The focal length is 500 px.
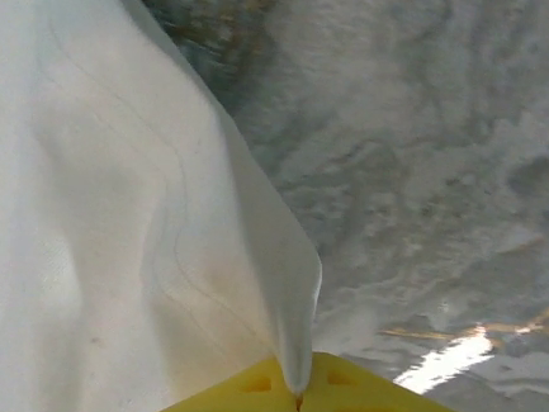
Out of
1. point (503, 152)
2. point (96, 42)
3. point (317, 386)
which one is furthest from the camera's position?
point (96, 42)

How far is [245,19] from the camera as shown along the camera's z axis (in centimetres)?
11.2

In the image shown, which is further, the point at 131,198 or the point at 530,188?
the point at 131,198

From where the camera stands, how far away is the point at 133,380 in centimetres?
15.4

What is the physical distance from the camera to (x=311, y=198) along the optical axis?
0.395 ft

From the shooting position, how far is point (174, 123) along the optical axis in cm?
12.5

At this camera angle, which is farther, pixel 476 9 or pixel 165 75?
pixel 165 75

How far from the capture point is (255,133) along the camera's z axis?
0.120 m

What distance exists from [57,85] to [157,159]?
0.109 feet

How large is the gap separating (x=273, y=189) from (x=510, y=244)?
0.056 meters

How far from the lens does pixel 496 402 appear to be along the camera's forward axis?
0.121m

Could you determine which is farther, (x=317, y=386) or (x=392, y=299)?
(x=392, y=299)

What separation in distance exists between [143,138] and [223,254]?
0.122 feet

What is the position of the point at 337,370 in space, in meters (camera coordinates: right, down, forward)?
(0.011, 0.028, 0.085)

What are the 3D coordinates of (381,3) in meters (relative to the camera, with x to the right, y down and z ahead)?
(0.022, -0.043, 0.102)

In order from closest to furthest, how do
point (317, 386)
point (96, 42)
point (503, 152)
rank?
point (317, 386) → point (503, 152) → point (96, 42)

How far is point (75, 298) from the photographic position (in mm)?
154

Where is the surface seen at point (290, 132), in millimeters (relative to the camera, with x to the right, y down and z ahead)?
(4, -17, 117)

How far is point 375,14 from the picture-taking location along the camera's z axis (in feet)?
0.338

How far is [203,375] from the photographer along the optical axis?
0.135 m

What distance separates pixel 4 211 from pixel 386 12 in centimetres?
12.5

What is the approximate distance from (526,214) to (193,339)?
89 millimetres
